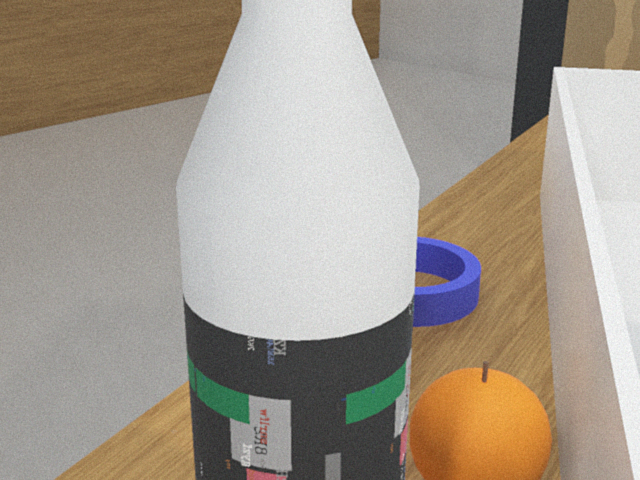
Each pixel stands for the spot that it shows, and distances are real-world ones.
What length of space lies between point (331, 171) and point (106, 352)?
1.789m

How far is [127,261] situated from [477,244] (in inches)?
71.86

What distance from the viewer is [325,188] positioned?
23.6cm

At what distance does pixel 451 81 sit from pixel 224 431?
4374mm

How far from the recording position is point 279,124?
9.26 inches

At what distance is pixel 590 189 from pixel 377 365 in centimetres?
24.3

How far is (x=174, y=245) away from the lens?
2.496 meters

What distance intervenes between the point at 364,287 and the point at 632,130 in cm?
57.6

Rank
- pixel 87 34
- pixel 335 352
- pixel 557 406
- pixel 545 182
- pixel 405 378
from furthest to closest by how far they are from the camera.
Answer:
pixel 87 34, pixel 545 182, pixel 557 406, pixel 405 378, pixel 335 352

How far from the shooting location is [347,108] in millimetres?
239

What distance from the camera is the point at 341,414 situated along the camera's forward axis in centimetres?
26.2

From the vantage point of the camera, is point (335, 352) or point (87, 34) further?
point (87, 34)

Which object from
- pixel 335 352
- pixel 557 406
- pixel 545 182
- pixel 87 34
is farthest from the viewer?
pixel 87 34

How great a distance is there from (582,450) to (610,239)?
0.377 m

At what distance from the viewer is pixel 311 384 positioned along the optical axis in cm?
25.5

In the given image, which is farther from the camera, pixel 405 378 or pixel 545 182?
pixel 545 182

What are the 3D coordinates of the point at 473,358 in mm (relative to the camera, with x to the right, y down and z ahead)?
(95, 73, 529)

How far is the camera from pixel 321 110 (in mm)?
236

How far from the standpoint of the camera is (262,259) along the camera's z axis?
0.240 m

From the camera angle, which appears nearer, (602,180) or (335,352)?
(335,352)

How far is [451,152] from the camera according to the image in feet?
10.959

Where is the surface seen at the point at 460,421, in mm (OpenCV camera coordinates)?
(62, 80, 378)

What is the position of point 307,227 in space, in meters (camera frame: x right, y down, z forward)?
(-0.003, -0.003, 0.235)
